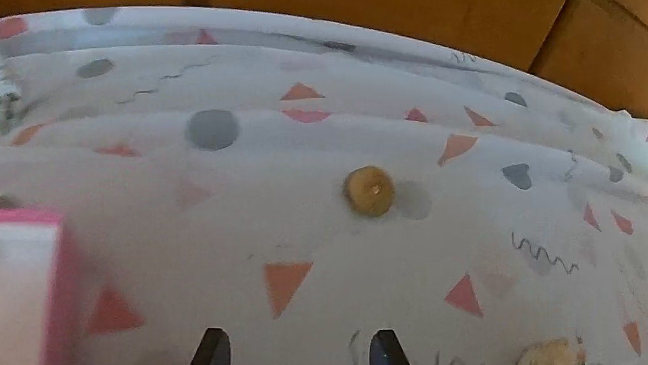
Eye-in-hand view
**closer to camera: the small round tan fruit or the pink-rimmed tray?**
pink-rimmed tray

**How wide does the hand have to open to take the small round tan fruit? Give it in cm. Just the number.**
3

